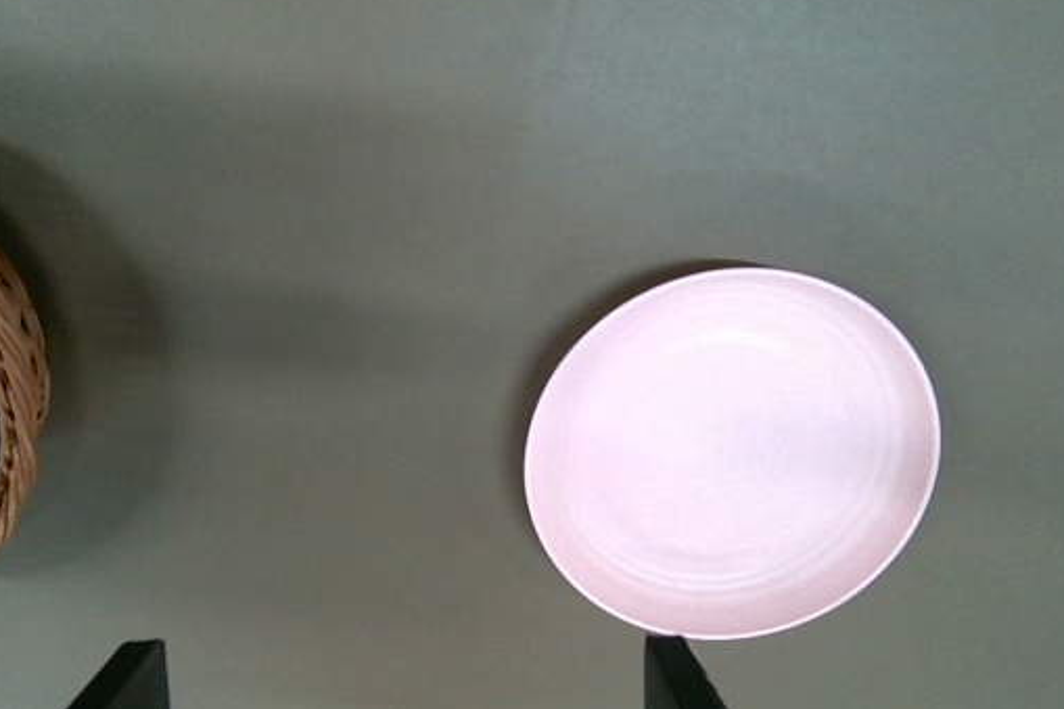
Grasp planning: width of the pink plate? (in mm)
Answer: about 195 mm
